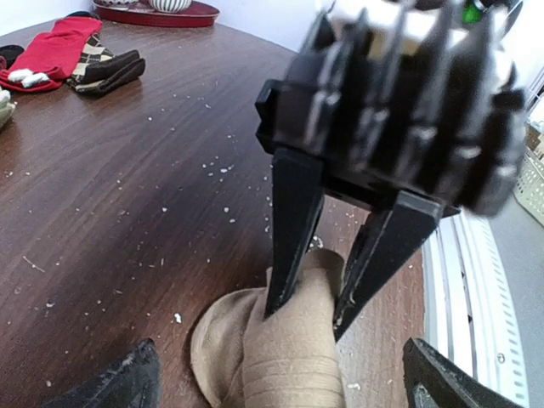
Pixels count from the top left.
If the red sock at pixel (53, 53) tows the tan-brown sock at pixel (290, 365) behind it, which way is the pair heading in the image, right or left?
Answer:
left
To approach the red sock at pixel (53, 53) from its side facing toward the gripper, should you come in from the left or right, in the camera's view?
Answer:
right
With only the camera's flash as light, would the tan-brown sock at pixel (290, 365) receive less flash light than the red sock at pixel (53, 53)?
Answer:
no
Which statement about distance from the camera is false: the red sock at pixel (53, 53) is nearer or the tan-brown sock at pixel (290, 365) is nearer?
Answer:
the red sock is nearer
